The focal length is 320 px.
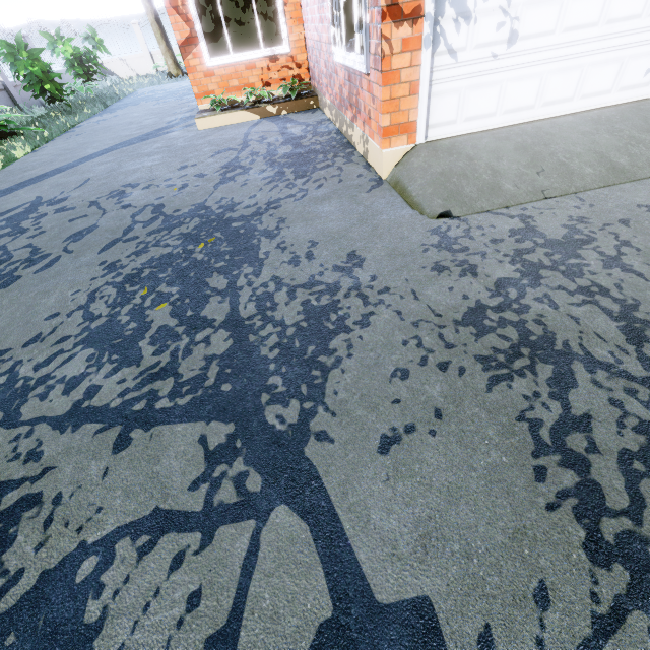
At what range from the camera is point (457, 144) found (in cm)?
383

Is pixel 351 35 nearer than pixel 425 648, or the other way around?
pixel 425 648

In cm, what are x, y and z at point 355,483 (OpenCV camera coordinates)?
(15, 76, 156)

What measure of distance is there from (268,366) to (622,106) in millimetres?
5327

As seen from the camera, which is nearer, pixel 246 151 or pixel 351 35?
pixel 246 151

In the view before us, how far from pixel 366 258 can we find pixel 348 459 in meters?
1.83

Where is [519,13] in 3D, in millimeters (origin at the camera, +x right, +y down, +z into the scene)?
(2012, -3220, 3361)

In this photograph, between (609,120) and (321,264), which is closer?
(321,264)

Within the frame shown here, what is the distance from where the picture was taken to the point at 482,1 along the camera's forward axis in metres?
3.25

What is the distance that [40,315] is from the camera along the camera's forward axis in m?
2.94

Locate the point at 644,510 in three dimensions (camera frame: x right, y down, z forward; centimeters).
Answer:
(132, 76, 134)

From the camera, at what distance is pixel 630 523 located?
4.32ft

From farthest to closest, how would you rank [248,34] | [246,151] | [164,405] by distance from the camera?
[248,34] > [246,151] > [164,405]

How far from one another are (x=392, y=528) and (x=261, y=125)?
8.04 m

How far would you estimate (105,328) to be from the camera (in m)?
2.68

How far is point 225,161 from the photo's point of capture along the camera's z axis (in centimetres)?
558

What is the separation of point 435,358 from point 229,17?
9.19m

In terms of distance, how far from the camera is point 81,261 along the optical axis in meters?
3.59

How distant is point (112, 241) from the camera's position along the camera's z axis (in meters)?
3.87

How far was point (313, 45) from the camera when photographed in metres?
6.86

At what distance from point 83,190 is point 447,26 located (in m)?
5.77

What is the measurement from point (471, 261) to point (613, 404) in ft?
4.63

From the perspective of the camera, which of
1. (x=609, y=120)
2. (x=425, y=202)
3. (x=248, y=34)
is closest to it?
(x=425, y=202)
